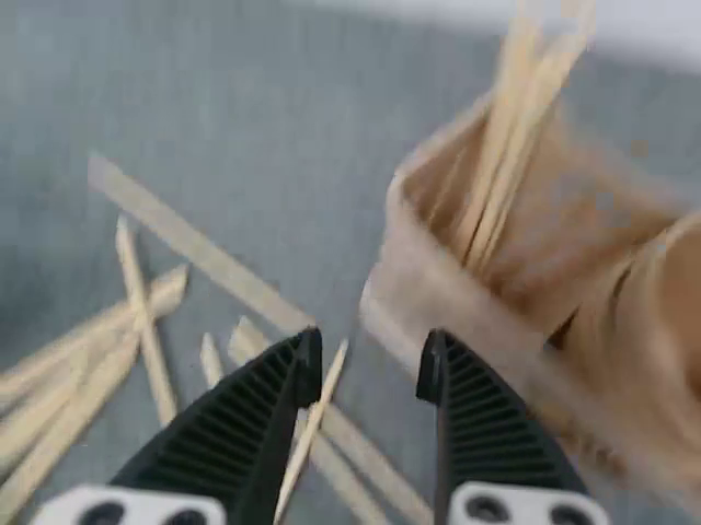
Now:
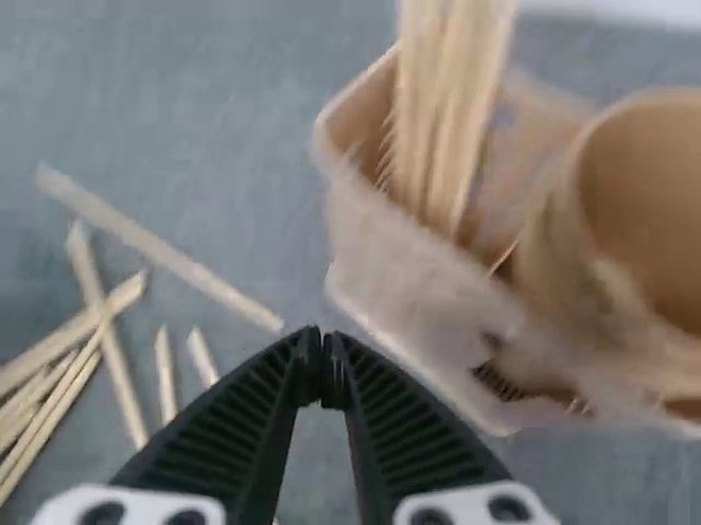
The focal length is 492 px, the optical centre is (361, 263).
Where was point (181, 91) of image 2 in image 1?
[234, 90]
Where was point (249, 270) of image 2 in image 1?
[286, 280]
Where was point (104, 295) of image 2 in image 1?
[146, 291]
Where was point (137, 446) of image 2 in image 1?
hidden
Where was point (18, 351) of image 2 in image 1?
[62, 337]
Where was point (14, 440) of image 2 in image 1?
[54, 423]
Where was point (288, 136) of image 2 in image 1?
[335, 147]
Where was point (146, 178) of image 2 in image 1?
[194, 177]
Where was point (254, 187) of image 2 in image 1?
[298, 196]
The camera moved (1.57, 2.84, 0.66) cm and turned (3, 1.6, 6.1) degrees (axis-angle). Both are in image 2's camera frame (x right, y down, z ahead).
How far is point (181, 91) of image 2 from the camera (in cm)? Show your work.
In image 1: (234, 90)
Lens distortion: small
Corrected for the turn = (234, 90) rotated by (-3, -1.6, -6.1) degrees = (205, 132)
Parallax in y = 132 - 91 = 41 px
Pixels from centre = 132 - 263 = -131 px
Depth = (focal length * move down - pixels from centre * move ahead) / parallax = (492 * 2.84 - (-131) * 0.66) / 41 = (1397.28 - (-86.46)) / 41 = 1483.74 / 41 = 36.2 cm
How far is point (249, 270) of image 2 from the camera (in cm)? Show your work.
In image 1: (286, 280)
Lens distortion: small
Corrected for the turn = (286, 280) rotated by (-3, -1.6, -6.1) degrees = (275, 315)
Parallax in y = 315 - 270 = 45 px
Pixels from centre = 315 - 263 = 52 px
Depth = (focal length * move down - pixels from centre * move ahead) / parallax = (492 * 2.84 - 52 * 0.66) / 45 = (1397.28 - 34.32) / 45 = 1362.96 / 45 = 30.3 cm
